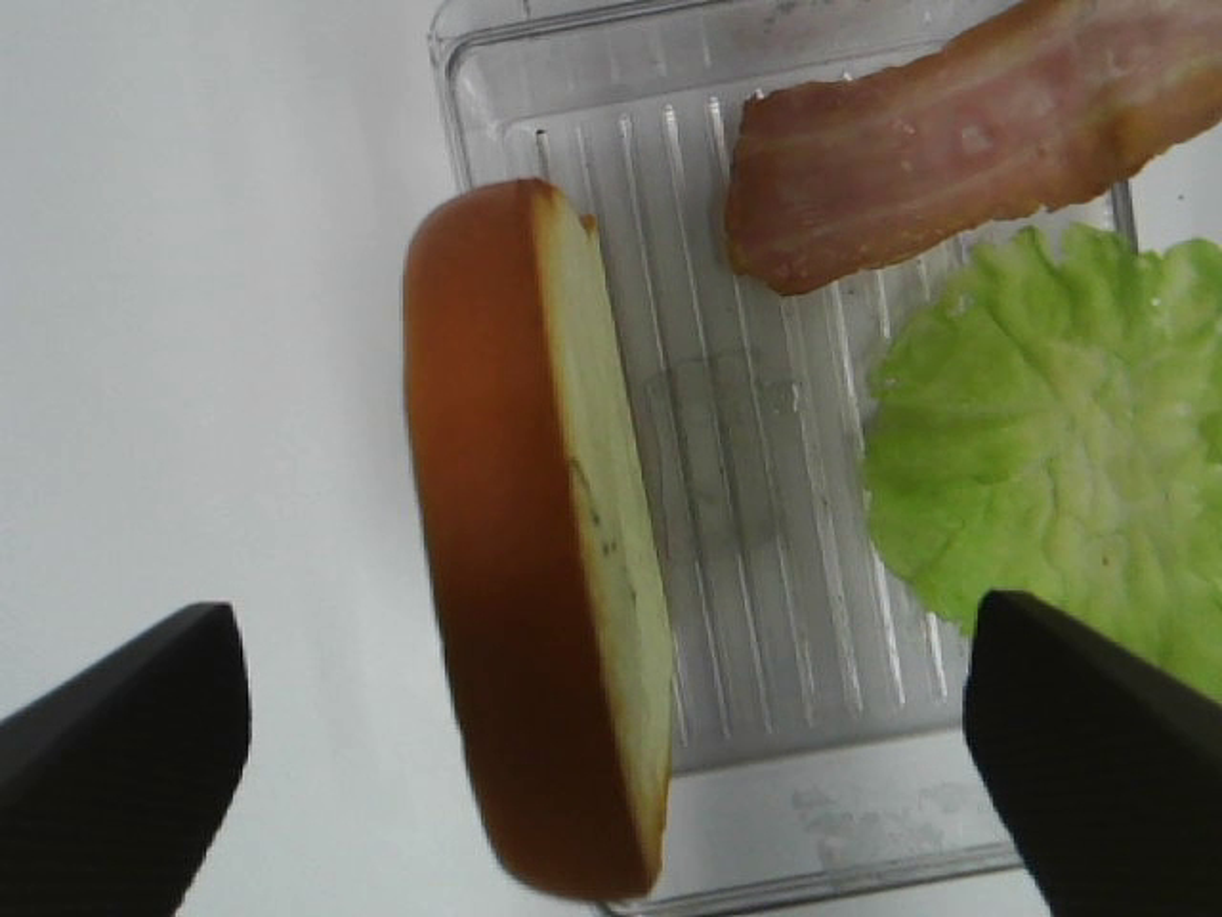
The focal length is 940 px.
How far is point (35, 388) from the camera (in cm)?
23.9
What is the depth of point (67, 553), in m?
0.242
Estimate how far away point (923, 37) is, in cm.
23.3
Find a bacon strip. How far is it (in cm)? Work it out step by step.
Pixel: (1054, 96)
Opposite edges: (948, 44), (1003, 217)
Span in pixels = sqrt((1003 - 948)^2 + (217 - 44)^2) = 182 px
Physical span: about 4.2 cm
Distance = focal length * physical span / span in pixels = 940 * 4.2 / 182 = 21.7 cm
